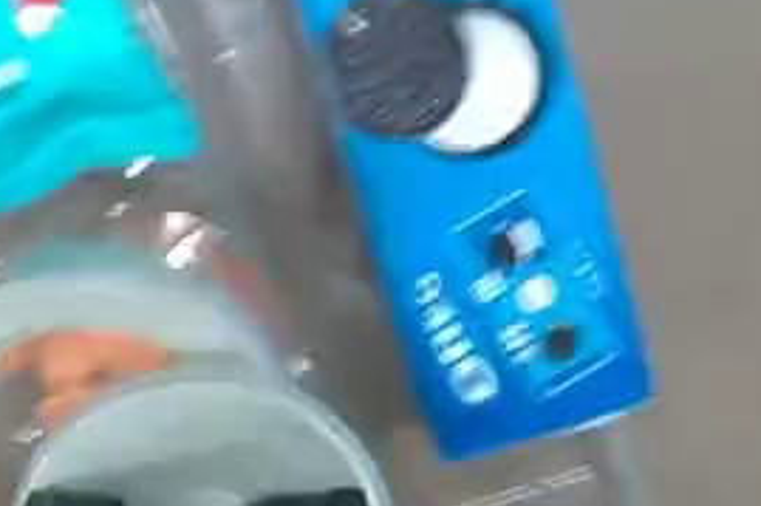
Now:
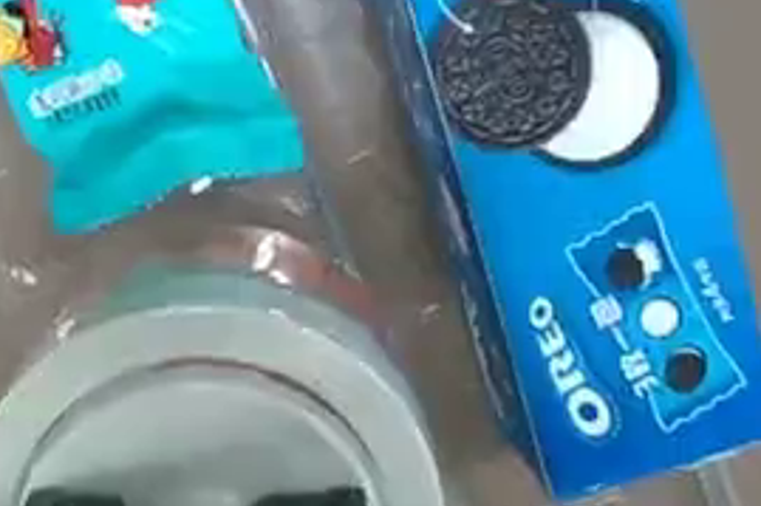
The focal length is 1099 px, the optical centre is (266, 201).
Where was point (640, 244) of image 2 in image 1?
[518, 227]
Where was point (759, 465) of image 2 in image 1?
[650, 432]
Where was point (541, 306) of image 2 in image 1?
[426, 284]
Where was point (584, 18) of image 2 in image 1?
[464, 18]
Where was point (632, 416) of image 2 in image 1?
[511, 385]
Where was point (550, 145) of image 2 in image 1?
[434, 135]
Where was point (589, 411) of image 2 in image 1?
[471, 380]
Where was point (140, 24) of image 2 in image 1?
[38, 27]
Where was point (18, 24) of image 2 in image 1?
out of view
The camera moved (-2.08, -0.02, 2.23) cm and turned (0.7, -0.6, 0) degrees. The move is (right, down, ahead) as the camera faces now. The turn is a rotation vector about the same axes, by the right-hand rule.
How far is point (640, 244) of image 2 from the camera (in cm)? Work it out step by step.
Match in image 1: (518, 227)
Lens distortion: small
With the camera's turn undone = (518, 227) rotated by (-0.7, 0.6, 0) degrees = (530, 241)
Parallax in x = 530 − 640 = -110 px
Pixels from centre = 530 − 266 = 264 px
Depth = (focal length × move right − pixels from centre × move ahead) / parallax = (1099 × (-2.08) − 264 × 2.23) / (-110) = (-2285.92 − 588.72) / (-110) = -2874.64 / (-110) = 26.1 cm
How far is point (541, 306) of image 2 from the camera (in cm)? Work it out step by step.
Match in image 1: (426, 284)
Lens distortion: small
With the camera's turn undone = (426, 284) rotated by (-0.7, 0.6, 0) degrees = (438, 298)
Parallax in x = 438 − 541 = -103 px
Pixels from centre = 438 − 266 = 172 px
Depth = (focal length × move right − pixels from centre × move ahead) / parallax = (1099 × (-2.08) − 172 × 2.23) / (-103) = (-2285.92 − 383.56) / (-103) = -2669.48 / (-103) = 25.9 cm
